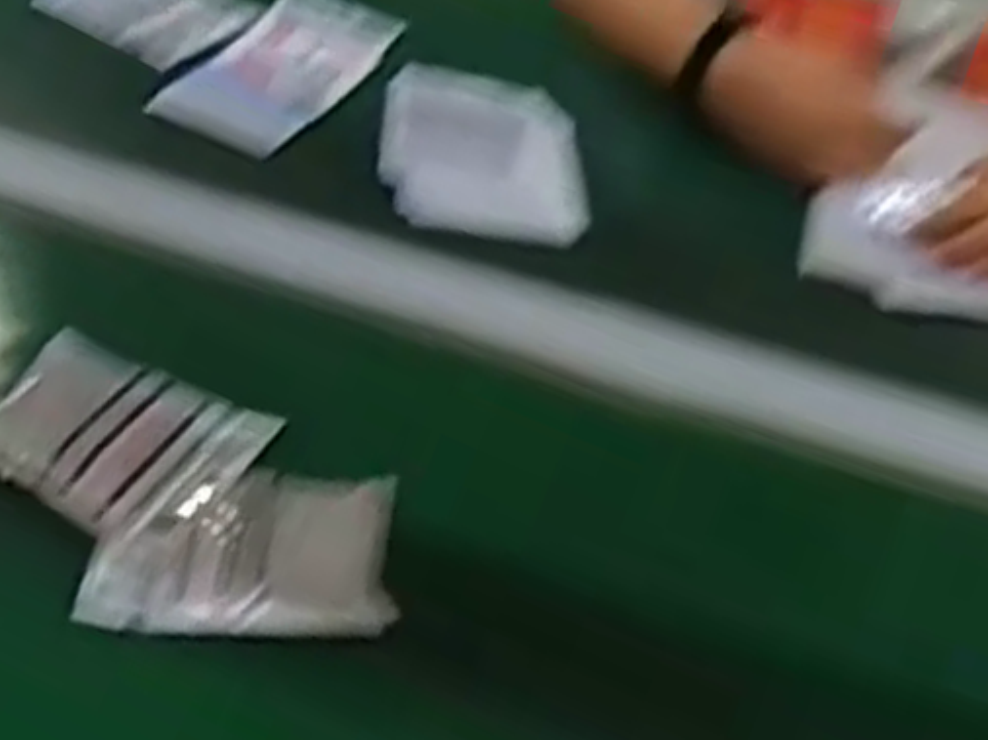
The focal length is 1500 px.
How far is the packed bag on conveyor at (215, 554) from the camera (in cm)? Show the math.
Opposite edges: (71, 614), (399, 612)
True span ≈ 15.2 cm
Apparent span = √((399 - 71)² + (614 - 612)²) = 328 px
Distance = focal length × true span / apparent span = 1500 × 15.2 / 328 = 69.5 cm
